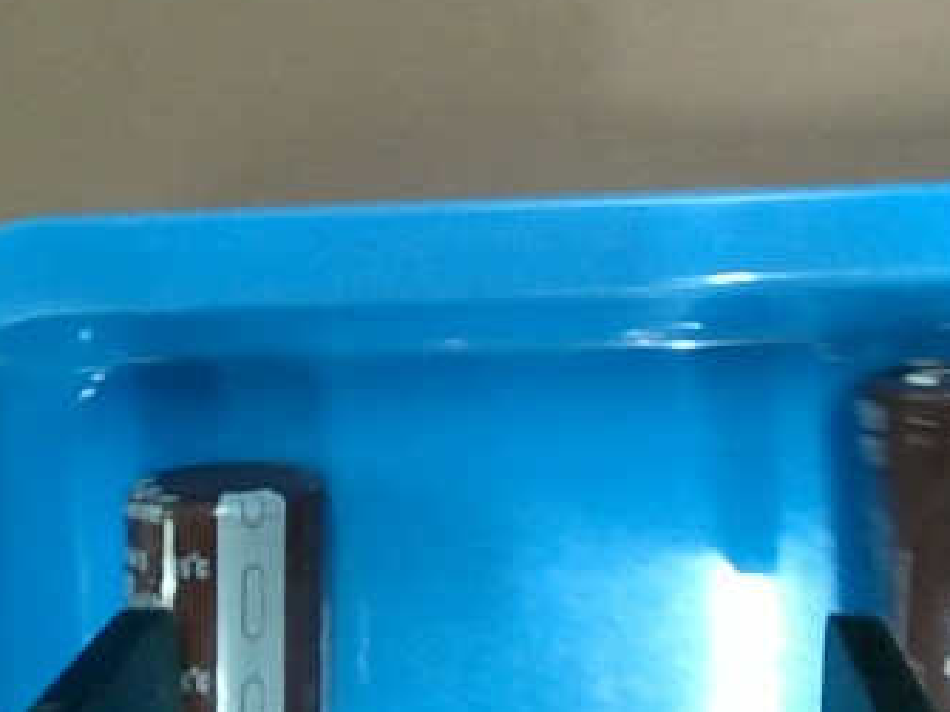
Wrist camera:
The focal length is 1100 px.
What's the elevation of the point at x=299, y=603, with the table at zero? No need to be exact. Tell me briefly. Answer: It's 19 millimeters up.
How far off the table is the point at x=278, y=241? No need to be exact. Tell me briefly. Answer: It's 32 millimeters up.
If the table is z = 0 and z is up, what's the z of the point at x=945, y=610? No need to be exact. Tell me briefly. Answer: It's 28 millimeters up.
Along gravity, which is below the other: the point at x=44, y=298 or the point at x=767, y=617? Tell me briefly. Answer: It's the point at x=767, y=617.
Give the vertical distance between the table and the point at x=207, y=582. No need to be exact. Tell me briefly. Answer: It's 28 millimeters up.
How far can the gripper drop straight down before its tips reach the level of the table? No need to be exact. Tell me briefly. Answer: I'd estimate 20 millimeters.
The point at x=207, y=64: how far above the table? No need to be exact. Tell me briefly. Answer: It's 0 millimeters up.
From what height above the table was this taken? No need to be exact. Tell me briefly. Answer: The camera is at 182 millimeters.
